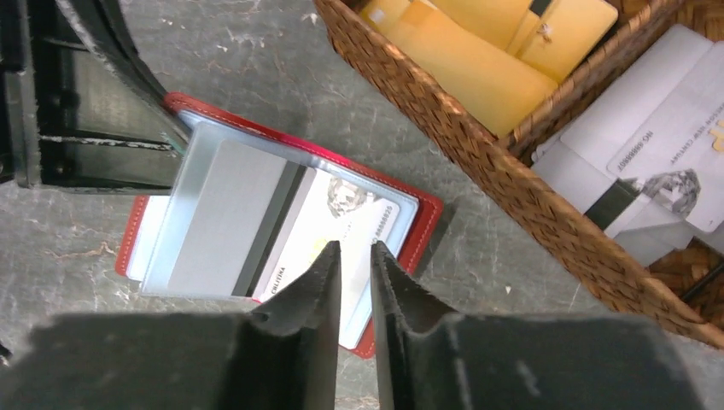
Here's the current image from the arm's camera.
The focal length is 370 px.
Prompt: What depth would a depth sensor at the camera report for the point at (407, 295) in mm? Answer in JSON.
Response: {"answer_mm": 90}

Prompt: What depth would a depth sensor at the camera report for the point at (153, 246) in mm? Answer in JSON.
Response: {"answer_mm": 180}

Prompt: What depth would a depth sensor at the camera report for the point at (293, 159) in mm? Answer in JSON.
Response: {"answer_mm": 195}

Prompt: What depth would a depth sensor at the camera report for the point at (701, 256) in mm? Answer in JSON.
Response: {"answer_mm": 183}

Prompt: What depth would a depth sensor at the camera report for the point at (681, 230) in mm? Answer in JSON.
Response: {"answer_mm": 182}

